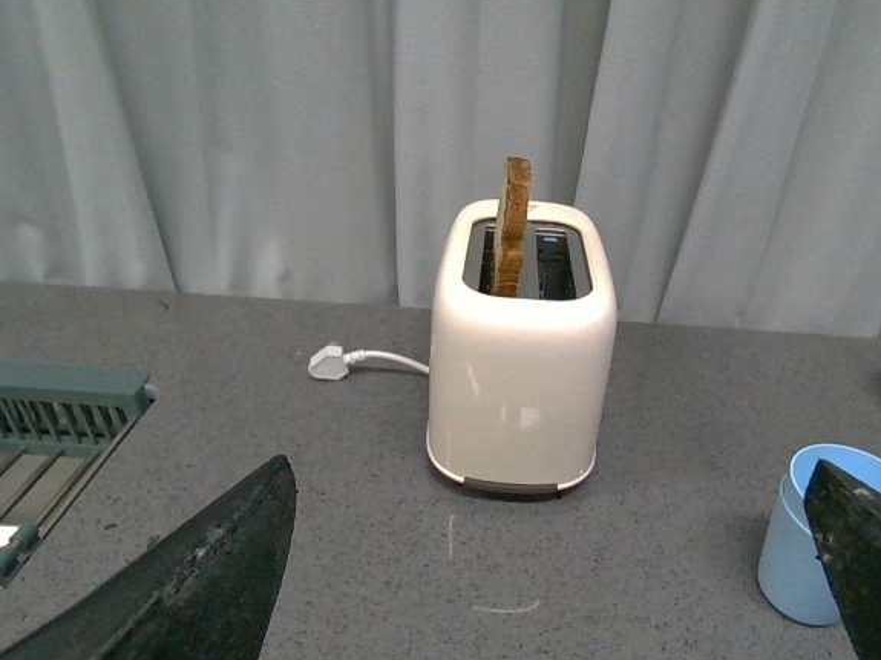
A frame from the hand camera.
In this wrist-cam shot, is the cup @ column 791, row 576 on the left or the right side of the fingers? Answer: Right
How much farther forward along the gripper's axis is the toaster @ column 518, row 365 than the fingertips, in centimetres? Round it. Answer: 27 cm
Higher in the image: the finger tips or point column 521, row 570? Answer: The finger tips
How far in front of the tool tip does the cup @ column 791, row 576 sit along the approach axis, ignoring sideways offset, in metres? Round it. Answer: 0.19 m
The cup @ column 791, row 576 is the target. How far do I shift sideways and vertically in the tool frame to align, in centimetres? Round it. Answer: Right: 18 cm; down: 24 cm
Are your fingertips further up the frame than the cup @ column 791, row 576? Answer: Yes
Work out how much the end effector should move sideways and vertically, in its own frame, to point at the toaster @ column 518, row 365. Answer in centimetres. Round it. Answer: Right: 1 cm; down: 14 cm
